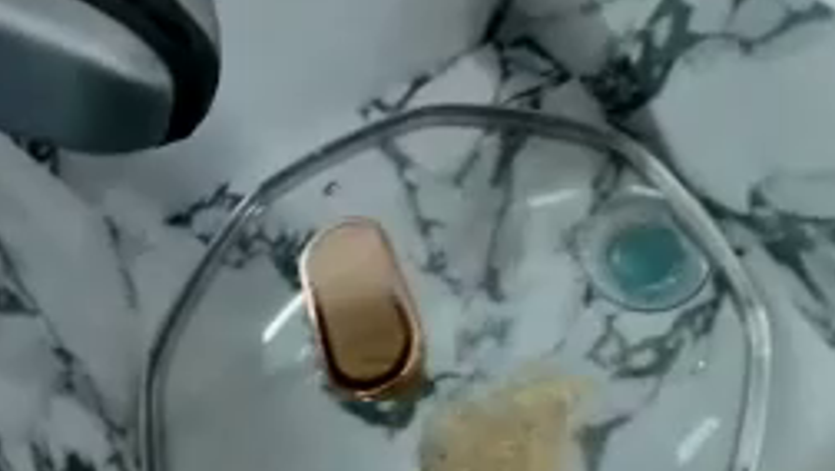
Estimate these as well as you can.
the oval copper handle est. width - 34 millimetres.
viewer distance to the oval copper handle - 172 millimetres.
